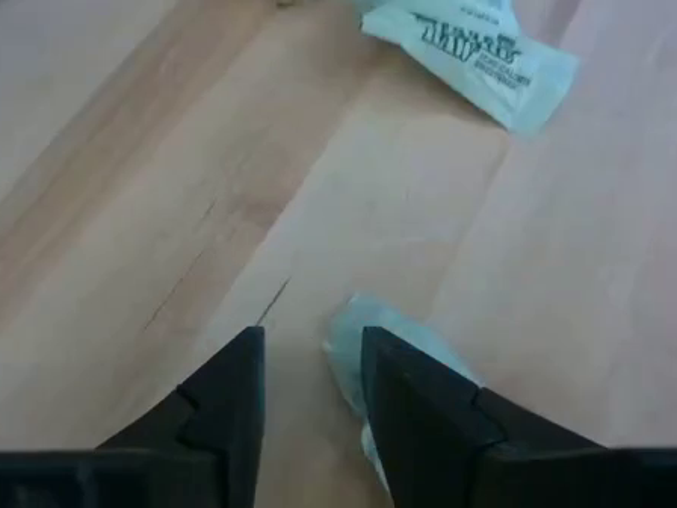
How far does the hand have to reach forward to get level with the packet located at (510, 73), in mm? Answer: 58 millimeters
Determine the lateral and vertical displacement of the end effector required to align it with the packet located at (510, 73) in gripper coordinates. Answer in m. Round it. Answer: right: 0.06 meters and up: 0.06 meters
